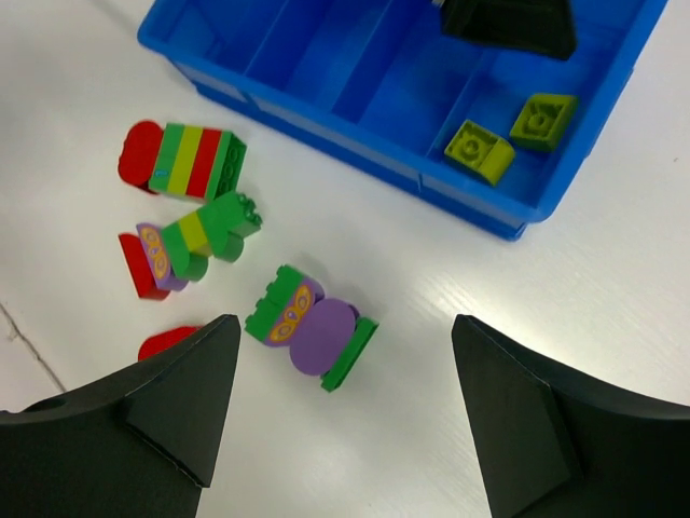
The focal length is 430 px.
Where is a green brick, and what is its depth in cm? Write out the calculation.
Position in the image: (544, 118)
Edge pixels: (529, 148), (556, 95)
Apparent size = sqrt((556 - 529)**2 + (148 - 95)**2) = 59 px
Real size ~ 4.4 cm
Distance = focal length * real size / apparent size = 430 * 4.4 / 59 = 32.1 cm
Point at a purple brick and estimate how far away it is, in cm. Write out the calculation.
Position in the image: (149, 232)
Edge pixels: (140, 223), (175, 291)
Apparent size = sqrt((175 - 140)**2 + (291 - 223)**2) = 76 px
Real size ~ 6.7 cm
Distance = focal length * real size / apparent size = 430 * 6.7 / 76 = 37.9 cm
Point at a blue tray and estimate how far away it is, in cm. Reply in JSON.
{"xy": [358, 78], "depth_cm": 33.7}
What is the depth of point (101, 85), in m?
0.442
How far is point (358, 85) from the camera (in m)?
0.343
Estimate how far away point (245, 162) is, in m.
0.396
